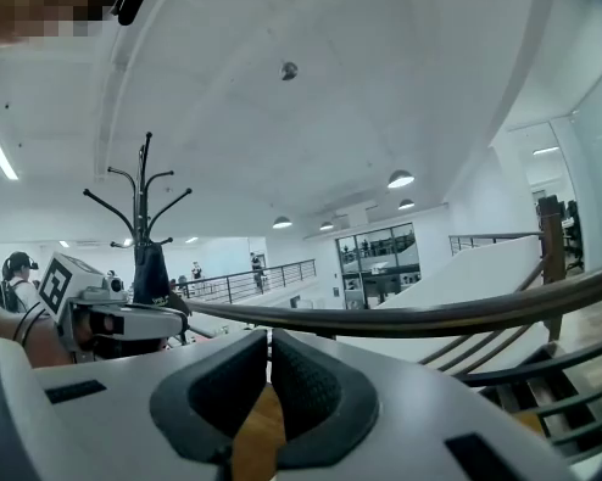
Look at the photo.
Of the coat stand at [141, 218] and the spot at [405, 162], the shallower in depth is the coat stand at [141, 218].
In this image, the depth of the spot at [140, 208] is roughly 0.50 m.
The Euclidean distance from the spot at [405, 162] to the coat stand at [141, 218] measures 6.01 m.
The estimated depth of the spot at [284, 174] from the camera is 4.78 m.
Looking through the camera, the spot at [367, 322] is about 0.51 m away.
The range from the camera to the spot at [263, 184] is 5.03 m.
